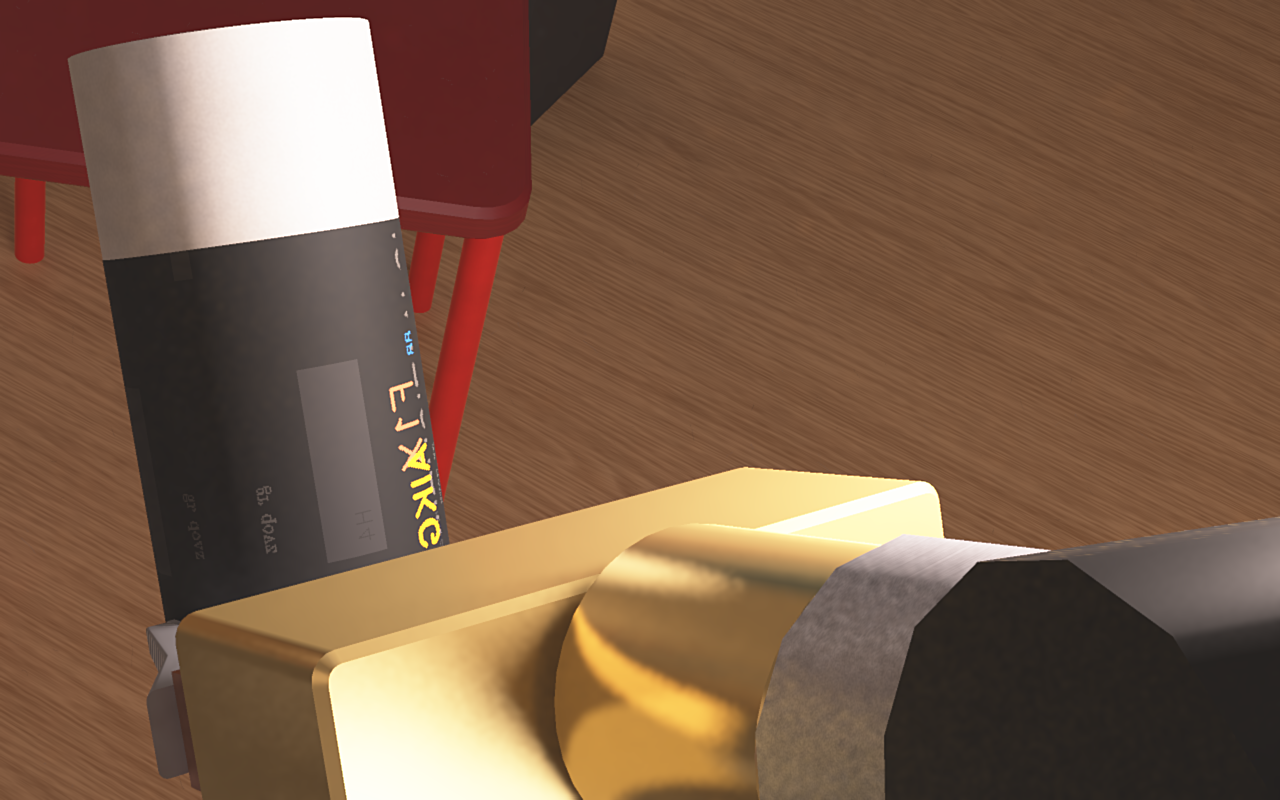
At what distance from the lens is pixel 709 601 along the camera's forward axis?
10.78 inches

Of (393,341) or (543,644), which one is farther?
(393,341)

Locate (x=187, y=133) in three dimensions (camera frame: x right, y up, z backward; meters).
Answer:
(-0.085, 0.050, -0.375)

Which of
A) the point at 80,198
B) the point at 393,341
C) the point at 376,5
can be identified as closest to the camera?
the point at 393,341

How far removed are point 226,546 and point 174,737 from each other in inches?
2.65

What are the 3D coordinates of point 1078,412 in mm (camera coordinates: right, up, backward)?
(467, -13, -2125)

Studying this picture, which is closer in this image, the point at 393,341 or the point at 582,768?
the point at 582,768

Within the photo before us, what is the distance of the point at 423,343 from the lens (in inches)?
77.93

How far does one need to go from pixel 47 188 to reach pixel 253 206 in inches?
68.14

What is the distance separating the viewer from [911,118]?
2.44 metres

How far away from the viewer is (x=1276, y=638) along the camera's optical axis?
6.99 inches

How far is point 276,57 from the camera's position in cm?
37.7

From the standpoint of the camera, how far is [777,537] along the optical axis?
0.29 m

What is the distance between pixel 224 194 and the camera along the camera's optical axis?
0.38 m

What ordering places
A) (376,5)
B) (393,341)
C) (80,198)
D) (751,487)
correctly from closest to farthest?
(751,487) → (393,341) → (376,5) → (80,198)

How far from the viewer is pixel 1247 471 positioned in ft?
6.95

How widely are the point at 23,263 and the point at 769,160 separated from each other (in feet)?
2.80

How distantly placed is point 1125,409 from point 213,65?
1.87 m

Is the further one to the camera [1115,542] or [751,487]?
[751,487]

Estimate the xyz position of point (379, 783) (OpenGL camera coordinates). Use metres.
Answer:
(-0.037, -0.054, -0.280)

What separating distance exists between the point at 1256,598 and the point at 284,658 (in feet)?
0.49

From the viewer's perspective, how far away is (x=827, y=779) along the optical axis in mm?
240

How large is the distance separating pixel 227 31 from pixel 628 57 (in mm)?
2059
